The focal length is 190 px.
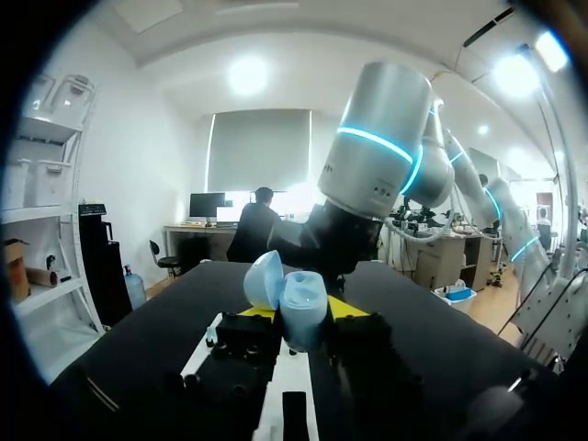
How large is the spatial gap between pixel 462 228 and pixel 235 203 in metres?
2.98

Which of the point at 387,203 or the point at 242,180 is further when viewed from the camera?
the point at 242,180

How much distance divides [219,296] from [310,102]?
2.85m

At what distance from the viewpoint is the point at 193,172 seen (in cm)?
261.5

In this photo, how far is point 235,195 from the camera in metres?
2.67

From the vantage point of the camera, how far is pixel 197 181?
2.64 meters

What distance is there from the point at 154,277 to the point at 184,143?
1900 mm

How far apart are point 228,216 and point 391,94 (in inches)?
93.03

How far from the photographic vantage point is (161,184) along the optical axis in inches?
75.09

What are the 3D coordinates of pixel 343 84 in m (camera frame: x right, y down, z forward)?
(0.505, -1.763, 1.916)

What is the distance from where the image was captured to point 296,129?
2.66 metres

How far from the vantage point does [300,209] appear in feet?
9.01

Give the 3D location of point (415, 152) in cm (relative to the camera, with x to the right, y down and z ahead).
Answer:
(12.0, -7.6, 17.0)

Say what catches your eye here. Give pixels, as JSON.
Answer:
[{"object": "open case", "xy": [296, 308]}]

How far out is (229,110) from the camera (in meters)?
2.51

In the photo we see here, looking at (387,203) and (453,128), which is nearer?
(387,203)

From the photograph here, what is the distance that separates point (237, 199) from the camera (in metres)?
2.68
